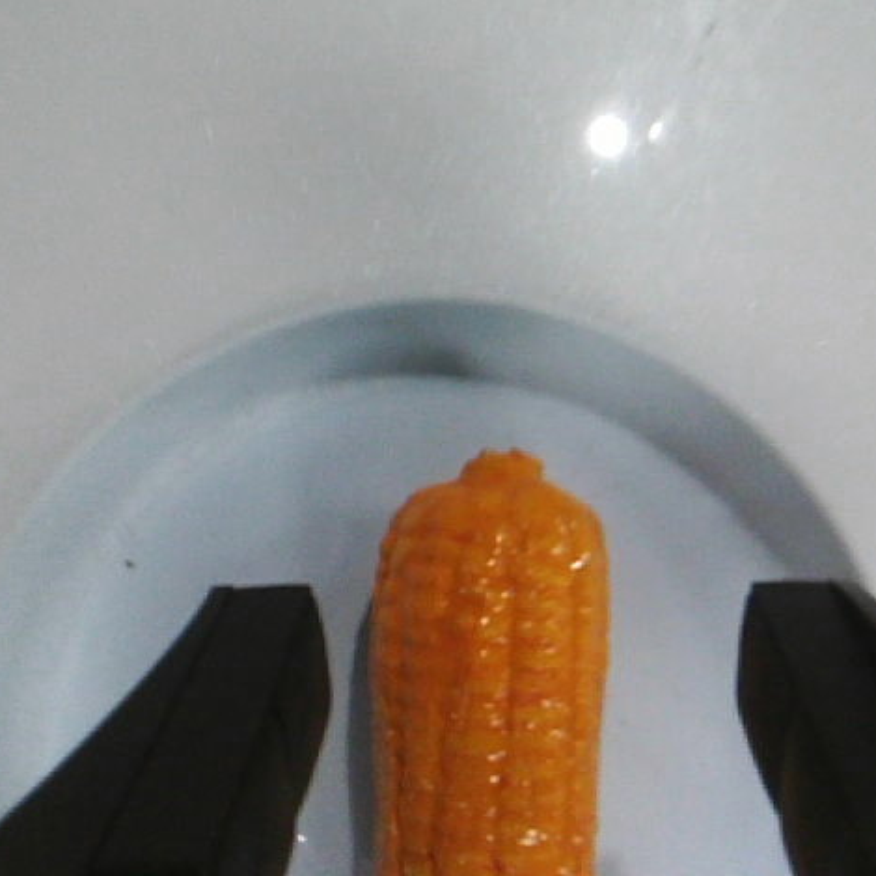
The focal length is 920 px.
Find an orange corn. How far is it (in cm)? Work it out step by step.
Location: (489, 615)
Opposite edges: (371, 663), (606, 663)
Size in the image = 606 - 371 = 235 px
Actual size ≈ 4.1 cm
Depth = focal length · actual size / size in the image = 920 · 4.1 / 235 = 16.1 cm
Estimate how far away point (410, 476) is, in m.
0.19
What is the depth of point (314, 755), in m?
0.10
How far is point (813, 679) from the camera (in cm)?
9.3
